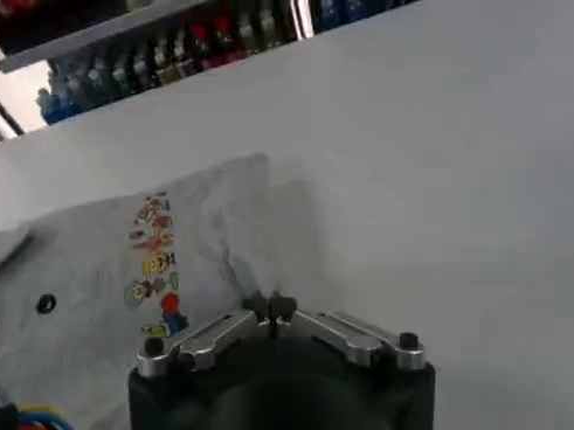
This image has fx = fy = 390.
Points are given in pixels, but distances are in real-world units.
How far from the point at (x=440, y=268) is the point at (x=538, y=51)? The point at (x=440, y=268) lies at a distance from the point at (x=538, y=51) of about 25.6 centimetres.
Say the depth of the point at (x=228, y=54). The depth of the point at (x=228, y=54) is 122.3 centimetres.
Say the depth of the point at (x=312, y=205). In this image, the depth of the point at (x=312, y=205) is roughly 29.5 centimetres.
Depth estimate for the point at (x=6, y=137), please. Judging by eye, the point at (x=6, y=137) is 196.1 centimetres from the camera.
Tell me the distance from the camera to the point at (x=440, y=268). From where the picture was taken, the point at (x=440, y=268) is about 23.6 centimetres away.
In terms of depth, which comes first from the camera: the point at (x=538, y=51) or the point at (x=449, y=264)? Of the point at (x=538, y=51) and the point at (x=449, y=264), the shallower in depth is the point at (x=449, y=264).
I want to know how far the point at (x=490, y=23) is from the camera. The photo places the point at (x=490, y=23) at a depth of 41.7 centimetres.
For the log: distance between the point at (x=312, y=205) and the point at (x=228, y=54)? The actual distance between the point at (x=312, y=205) and the point at (x=228, y=54) is close to 107.6 centimetres.
